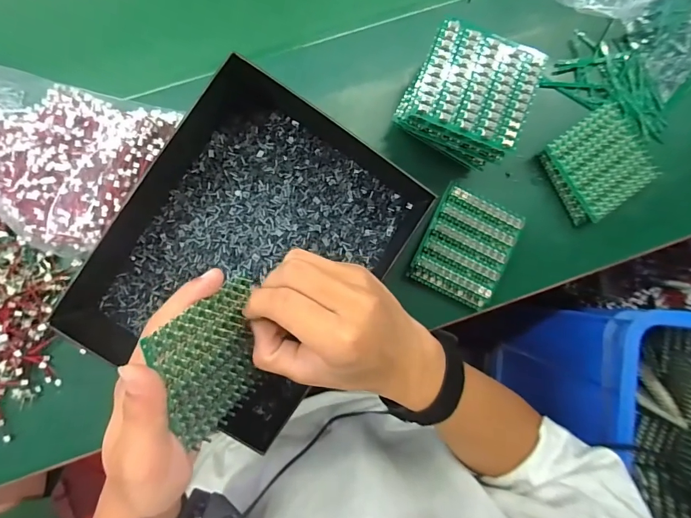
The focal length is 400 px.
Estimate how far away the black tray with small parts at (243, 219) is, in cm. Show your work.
Edge pixels: (294, 92), (112, 365)
Actual size ≈ 27.7 cm
Size in pixels = √((294 - 112)² + (365 - 92)²) = 328 px
Distance from the camera = focal length × actual size / size in pixels = 400 × 27.7 / 328 = 33.8 cm
